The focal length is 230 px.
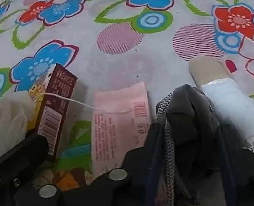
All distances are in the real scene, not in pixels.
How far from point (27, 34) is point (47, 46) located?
58 millimetres

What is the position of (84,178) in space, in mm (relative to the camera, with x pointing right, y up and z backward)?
(-28, -46, -137)

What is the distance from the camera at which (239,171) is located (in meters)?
0.078

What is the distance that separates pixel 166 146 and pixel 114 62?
0.131m

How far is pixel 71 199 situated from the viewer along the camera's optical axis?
77mm

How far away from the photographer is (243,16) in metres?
0.234

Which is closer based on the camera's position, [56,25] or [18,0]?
[56,25]

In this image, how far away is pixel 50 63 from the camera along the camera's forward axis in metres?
0.244

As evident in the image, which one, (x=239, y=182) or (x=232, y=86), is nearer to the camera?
(x=239, y=182)

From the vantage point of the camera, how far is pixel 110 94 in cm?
16.1

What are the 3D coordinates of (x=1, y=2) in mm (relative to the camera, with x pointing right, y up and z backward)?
(-266, 182, -388)

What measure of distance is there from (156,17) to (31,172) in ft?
0.707

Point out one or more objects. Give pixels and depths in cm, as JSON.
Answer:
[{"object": "dark grey drawstring pouch", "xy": [187, 112], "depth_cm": 11.4}, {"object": "white cloth", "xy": [3, 123], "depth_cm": 11.8}, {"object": "white-wrapped roll", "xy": [236, 101], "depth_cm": 15.1}, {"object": "box", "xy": [55, 112], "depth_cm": 15.5}]

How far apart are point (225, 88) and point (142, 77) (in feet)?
0.248

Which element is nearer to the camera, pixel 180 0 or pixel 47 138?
pixel 47 138

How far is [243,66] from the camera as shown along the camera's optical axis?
0.623ft

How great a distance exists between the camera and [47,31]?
28.7cm

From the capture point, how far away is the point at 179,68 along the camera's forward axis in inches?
8.03
